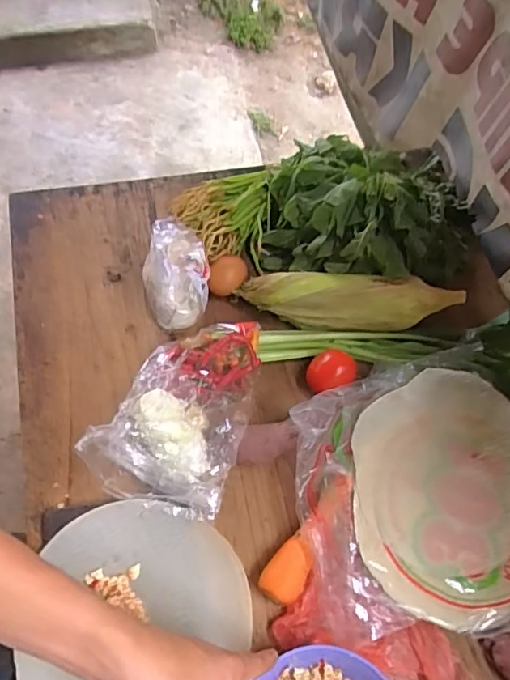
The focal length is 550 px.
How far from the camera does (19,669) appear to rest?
0.443 m

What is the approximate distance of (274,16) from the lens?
8.319ft

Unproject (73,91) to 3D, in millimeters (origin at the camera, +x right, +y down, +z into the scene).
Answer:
(-692, -944, 2080)

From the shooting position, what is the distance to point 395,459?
1.931ft

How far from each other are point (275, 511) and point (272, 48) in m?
2.429

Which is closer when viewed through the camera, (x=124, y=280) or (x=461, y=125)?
(x=124, y=280)

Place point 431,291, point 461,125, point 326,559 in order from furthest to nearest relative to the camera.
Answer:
point 461,125 → point 431,291 → point 326,559

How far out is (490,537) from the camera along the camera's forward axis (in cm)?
57.8

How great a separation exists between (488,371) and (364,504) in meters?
0.237

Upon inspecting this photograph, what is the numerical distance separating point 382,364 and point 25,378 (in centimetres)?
40.1

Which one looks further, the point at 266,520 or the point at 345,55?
the point at 345,55

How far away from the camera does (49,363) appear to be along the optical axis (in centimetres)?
61.0

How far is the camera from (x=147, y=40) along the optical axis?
7.334 feet

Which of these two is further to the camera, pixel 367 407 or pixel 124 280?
pixel 124 280

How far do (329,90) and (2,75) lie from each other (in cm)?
132.7

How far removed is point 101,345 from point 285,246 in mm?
259

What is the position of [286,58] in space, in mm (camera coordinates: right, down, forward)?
(147, -1297, 2520)

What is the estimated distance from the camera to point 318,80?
94.82 inches

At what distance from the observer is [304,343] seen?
0.632 meters

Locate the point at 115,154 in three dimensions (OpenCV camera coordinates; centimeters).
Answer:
(-49.7, -66.1, 194.4)

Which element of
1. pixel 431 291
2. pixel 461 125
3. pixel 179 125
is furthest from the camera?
pixel 179 125

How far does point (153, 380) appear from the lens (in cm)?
54.9

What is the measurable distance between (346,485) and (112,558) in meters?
0.238
